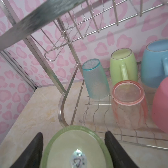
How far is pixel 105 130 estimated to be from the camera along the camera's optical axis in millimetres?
315

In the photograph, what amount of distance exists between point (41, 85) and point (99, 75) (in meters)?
0.556

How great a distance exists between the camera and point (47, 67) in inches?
8.32

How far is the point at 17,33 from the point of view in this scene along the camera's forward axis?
0.089m

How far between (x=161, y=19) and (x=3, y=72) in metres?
0.784

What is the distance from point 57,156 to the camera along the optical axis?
0.244ft

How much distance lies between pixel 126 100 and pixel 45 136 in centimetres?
34.1

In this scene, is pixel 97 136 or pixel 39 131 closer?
pixel 97 136

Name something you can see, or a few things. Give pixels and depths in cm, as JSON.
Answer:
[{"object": "yellow-green tumbler", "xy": [74, 148], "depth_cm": 8.0}, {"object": "orange-pink tumbler", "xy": [128, 104], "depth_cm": 20.2}, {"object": "pale blue tumbler", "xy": [96, 79], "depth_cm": 29.2}, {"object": "green mug", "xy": [122, 66], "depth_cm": 27.7}, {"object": "blue mug", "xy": [159, 61], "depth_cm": 24.8}]

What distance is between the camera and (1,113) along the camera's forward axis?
0.497 meters

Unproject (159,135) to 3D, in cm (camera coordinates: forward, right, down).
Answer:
(26.8, 19.3, 12.4)

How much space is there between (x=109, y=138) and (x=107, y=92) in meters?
0.252

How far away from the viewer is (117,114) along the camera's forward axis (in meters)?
0.236

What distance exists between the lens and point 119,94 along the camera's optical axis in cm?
22.1

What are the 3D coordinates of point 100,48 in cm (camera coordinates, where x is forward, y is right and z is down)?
(43.0, 7.0, -14.9)

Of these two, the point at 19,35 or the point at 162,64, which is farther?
the point at 162,64

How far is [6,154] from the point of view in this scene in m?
0.369

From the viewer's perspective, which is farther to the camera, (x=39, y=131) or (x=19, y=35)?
(x=39, y=131)
